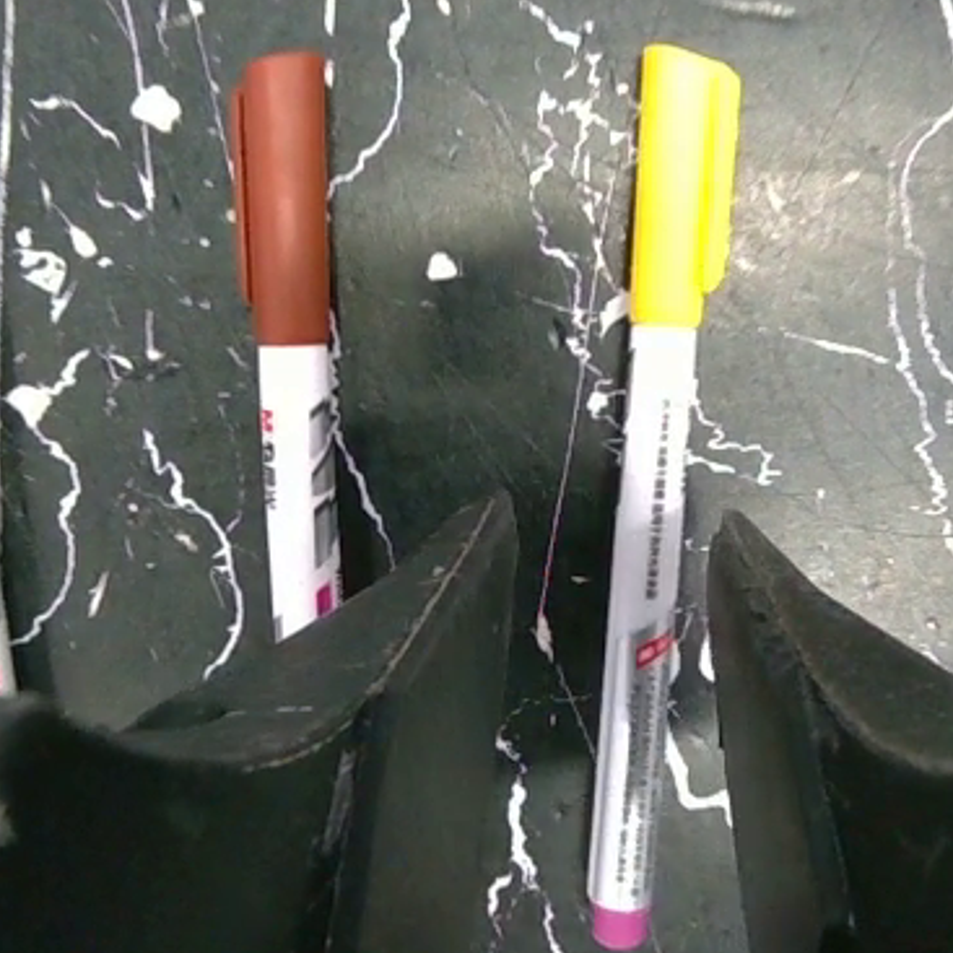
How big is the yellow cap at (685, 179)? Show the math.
Physical size ≈ 3.9 cm
Opposite edges: (677, 326), (692, 54)
Apparent size = √((692 - 677)² + (326 - 54)²) = 272 px
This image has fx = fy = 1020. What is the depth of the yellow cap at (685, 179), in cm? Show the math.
Depth = focal length × physical size / apparent size = 1020 × 3.9 / 272 = 14.6 cm
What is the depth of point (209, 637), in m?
0.161
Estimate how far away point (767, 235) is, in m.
0.162
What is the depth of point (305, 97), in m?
0.145
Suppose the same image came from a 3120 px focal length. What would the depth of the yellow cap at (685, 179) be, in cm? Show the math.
Depth = focal length × physical size / apparent size = 3120 × 3.9 / 272 = 44.7 cm
